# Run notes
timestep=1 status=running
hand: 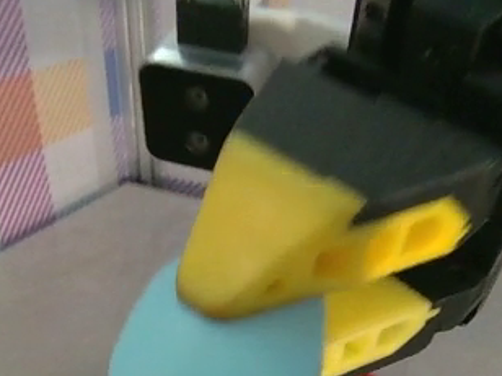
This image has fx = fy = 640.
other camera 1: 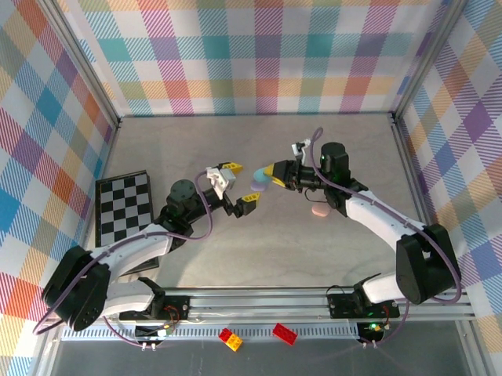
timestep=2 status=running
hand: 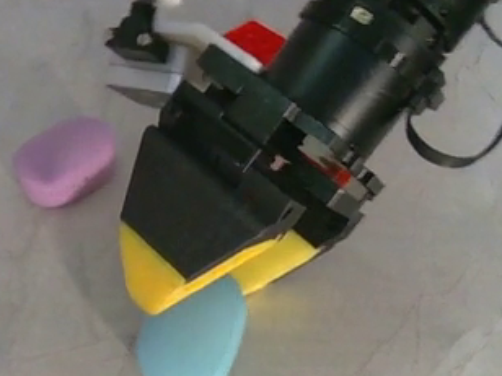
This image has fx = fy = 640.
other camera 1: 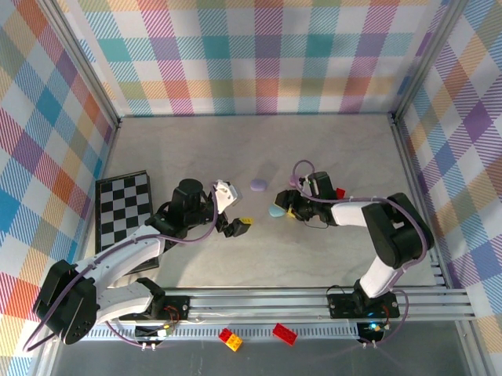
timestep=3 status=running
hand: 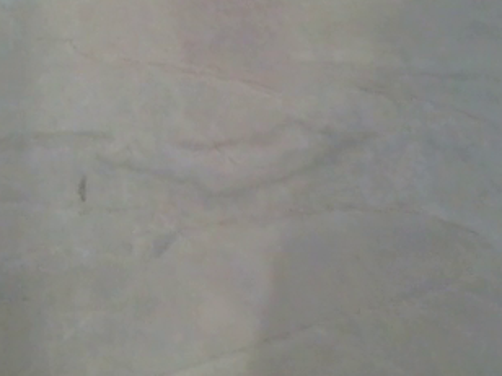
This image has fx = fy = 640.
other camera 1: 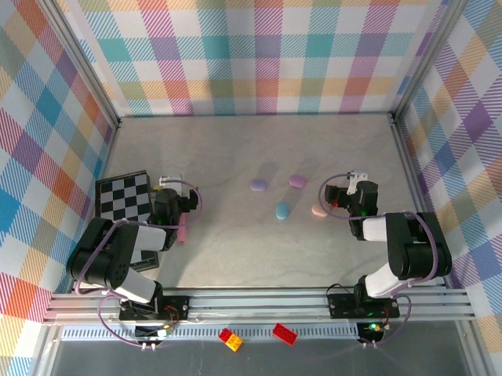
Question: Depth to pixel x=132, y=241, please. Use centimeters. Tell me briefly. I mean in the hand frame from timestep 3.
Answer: 21.0cm, roughly.

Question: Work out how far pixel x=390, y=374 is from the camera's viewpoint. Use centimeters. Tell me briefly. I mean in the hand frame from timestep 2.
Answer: Its depth is about 28.8cm.

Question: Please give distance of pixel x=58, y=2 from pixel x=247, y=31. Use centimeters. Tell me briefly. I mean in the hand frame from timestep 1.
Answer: My estimate is 59.0cm.

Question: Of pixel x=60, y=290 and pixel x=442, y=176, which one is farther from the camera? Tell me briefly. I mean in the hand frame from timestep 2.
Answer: pixel x=442, y=176

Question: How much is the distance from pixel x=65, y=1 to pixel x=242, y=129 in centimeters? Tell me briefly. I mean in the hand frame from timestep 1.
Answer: Around 67.0cm.

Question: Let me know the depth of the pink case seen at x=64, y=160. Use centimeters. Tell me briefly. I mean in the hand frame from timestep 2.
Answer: That's 34.6cm.

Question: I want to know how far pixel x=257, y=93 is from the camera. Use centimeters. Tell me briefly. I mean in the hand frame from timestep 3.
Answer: Around 26.1cm.

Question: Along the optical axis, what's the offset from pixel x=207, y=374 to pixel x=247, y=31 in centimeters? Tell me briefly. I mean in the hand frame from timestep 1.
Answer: Roughly 9.4cm.

